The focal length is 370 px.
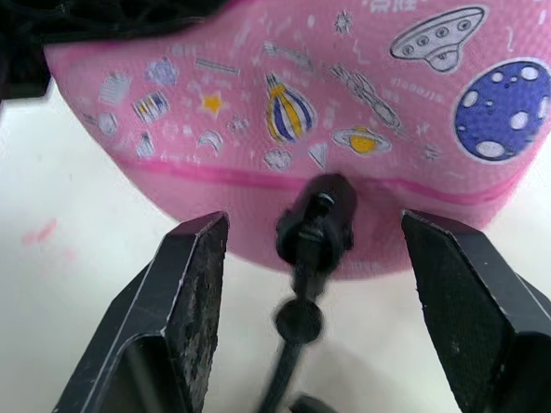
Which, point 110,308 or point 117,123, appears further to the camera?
point 117,123

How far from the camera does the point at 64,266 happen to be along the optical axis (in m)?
0.218

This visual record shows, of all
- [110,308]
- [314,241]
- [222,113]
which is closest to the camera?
[110,308]

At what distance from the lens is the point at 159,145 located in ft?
0.420

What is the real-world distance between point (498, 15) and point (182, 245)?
7.6 centimetres

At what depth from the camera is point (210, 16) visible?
9.8 cm

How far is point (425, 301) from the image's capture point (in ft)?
0.289

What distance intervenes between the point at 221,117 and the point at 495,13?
78 millimetres

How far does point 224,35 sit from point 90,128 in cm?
6.3

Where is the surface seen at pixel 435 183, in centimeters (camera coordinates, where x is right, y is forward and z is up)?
(4.1, 9.2, 0.6)

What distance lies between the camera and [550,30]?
6.9cm

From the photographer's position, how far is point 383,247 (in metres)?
0.111

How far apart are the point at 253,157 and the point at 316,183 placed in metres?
0.028

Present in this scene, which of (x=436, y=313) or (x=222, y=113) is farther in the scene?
(x=222, y=113)

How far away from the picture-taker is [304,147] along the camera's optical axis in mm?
109

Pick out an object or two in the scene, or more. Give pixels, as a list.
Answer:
- needle (316,224)

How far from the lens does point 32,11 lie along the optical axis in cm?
9.5

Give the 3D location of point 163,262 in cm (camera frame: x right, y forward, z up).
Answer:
(-2.1, 6.9, -1.0)
